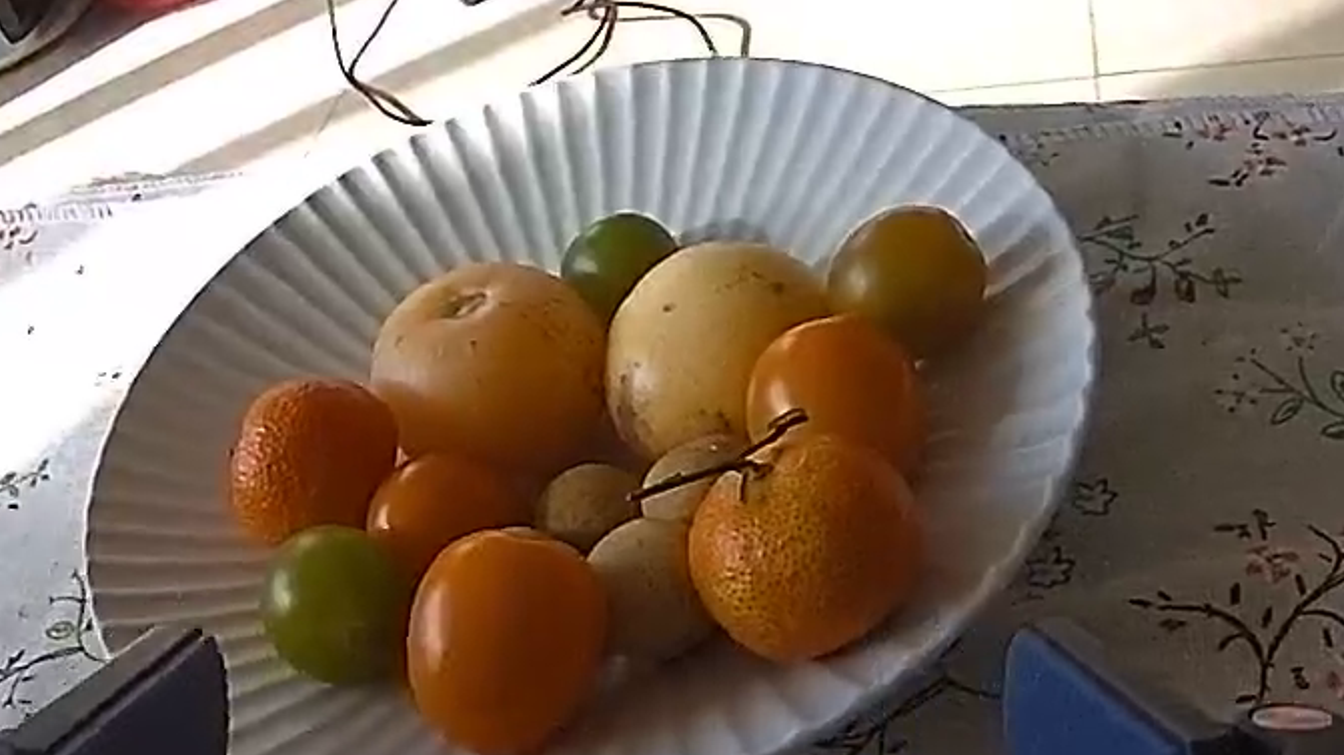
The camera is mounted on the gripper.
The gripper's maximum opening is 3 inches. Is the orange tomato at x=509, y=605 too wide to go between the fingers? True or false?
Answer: False
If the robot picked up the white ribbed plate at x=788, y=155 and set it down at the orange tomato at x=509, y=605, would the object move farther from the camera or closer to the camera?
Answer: closer
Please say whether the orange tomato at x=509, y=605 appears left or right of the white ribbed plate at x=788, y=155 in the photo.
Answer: left
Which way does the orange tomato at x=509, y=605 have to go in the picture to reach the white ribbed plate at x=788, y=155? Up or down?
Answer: up
